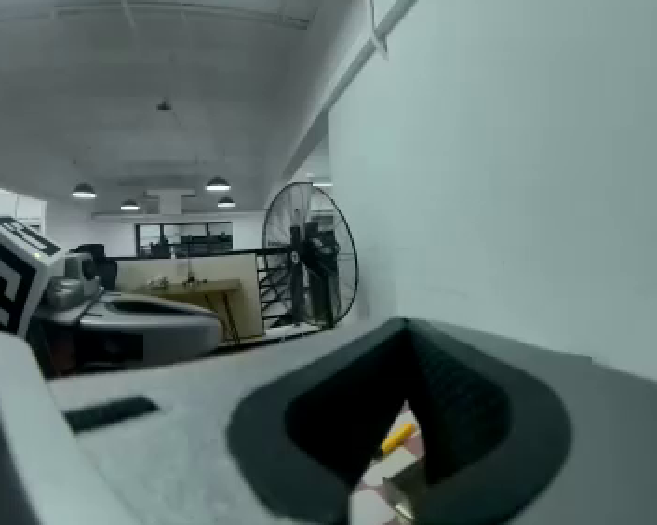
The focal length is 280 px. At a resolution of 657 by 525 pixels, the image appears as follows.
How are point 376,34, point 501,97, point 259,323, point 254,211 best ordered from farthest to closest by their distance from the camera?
point 254,211 → point 259,323 → point 376,34 → point 501,97

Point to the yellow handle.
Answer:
(397, 438)

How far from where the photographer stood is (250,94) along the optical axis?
3311 millimetres

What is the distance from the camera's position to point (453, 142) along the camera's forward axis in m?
0.76

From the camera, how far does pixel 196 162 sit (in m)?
5.62

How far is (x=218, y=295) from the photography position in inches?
100.77

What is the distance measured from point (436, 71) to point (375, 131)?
1.644 ft

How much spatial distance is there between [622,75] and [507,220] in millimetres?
448

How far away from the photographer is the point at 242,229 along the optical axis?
6793 mm

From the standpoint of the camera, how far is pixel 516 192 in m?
0.58

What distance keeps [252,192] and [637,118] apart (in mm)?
6656

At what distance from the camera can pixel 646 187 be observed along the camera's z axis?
0.28 metres

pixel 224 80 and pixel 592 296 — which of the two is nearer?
pixel 592 296

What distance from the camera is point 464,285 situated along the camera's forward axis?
2.719 feet

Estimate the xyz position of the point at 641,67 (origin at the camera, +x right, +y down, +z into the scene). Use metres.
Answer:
(0.544, -0.325, 0.212)

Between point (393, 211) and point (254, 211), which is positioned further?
point (254, 211)

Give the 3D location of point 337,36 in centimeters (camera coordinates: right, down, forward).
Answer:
(-3.7, -141.8, 146.7)

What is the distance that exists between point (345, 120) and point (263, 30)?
5.289 ft
